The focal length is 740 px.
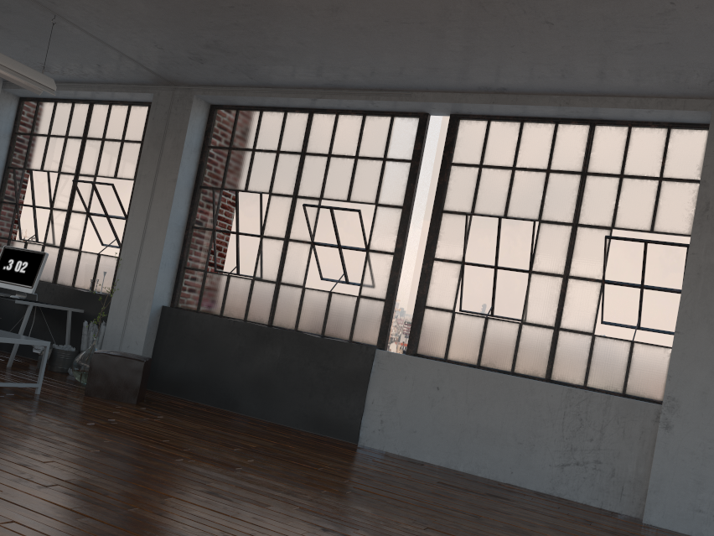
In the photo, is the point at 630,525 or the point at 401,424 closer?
the point at 630,525

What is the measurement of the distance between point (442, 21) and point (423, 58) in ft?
2.42

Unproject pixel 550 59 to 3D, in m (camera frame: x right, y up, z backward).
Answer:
(1.44, 1.55, -5.64)

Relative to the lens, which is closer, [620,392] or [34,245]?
[620,392]

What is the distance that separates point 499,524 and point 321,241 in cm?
362

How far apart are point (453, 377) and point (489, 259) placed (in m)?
1.09

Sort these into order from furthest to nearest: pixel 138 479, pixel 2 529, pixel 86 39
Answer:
pixel 86 39, pixel 138 479, pixel 2 529

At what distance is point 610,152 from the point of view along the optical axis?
6378mm

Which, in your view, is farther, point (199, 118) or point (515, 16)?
point (199, 118)

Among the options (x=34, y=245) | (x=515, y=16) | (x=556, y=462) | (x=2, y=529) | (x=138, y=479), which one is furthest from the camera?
(x=34, y=245)

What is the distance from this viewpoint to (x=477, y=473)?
625 cm

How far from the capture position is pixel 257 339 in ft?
24.1

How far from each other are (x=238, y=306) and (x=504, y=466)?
3.17 m

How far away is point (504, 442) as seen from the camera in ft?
20.3

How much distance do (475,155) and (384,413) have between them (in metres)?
2.49

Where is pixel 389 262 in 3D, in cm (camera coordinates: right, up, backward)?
(31, 5, -707)

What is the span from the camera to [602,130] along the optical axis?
6.44m

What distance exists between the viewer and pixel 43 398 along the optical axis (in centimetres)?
598

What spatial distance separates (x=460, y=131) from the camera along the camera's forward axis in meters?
6.98

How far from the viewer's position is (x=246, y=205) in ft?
25.4

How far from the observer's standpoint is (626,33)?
197 inches

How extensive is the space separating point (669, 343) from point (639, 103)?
23.3 meters

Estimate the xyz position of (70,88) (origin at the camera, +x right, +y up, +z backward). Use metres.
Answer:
(-3.36, 2.10, -8.78)
